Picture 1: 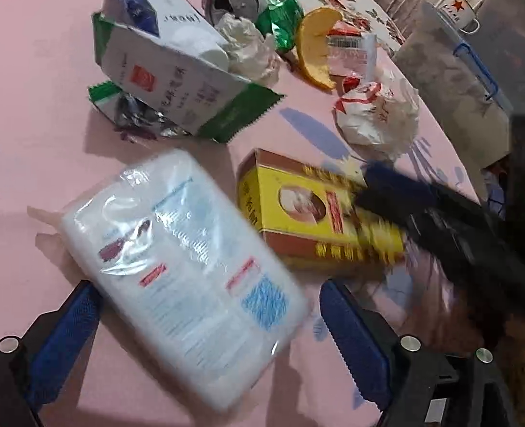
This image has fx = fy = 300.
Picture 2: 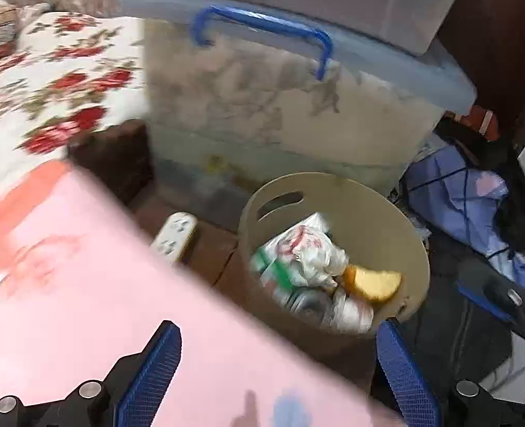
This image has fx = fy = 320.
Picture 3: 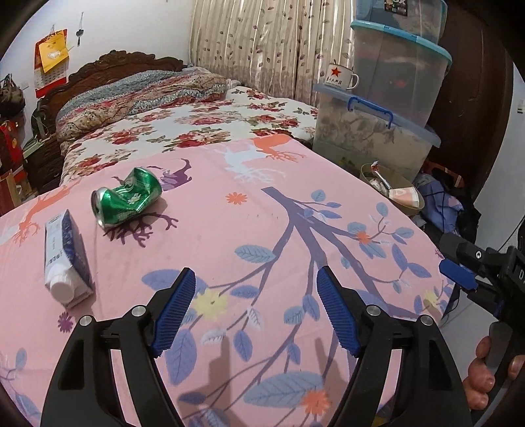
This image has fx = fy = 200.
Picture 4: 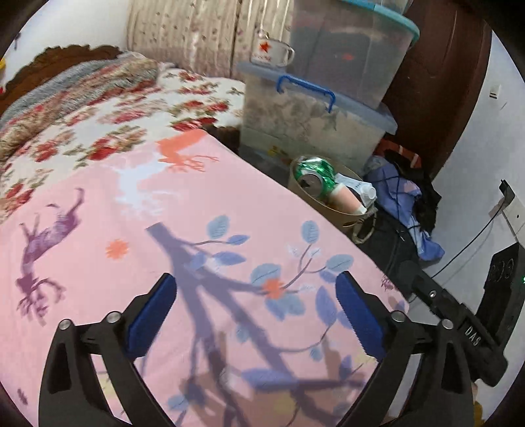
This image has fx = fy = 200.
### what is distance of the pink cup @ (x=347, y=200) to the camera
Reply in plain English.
Roughly 40.1 cm from the viewpoint.

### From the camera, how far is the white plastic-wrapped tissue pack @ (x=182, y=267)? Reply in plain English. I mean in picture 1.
It's roughly 10.1 cm from the lens.

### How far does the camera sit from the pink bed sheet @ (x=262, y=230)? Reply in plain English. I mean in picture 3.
It's roughly 26.6 cm from the lens.

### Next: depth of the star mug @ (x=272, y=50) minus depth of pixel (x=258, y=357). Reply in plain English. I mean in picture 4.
Approximately 22.8 cm.

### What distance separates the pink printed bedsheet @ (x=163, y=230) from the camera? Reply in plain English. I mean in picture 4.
About 25.2 cm from the camera.

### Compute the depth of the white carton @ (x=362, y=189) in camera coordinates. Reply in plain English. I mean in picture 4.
It's 40.4 cm away.

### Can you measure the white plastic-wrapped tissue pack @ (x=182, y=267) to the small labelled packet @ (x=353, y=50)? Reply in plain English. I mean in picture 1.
Looks like 30.7 cm.

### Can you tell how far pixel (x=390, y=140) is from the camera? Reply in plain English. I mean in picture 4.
Somewhere near 96.7 cm.

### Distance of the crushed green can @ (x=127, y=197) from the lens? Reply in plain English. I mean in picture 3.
It's about 23.7 cm away.

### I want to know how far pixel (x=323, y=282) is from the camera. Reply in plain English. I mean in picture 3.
Its depth is about 10.1 cm.

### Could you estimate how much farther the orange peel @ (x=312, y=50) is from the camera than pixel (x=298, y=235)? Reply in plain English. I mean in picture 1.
It's 12.7 cm farther away.

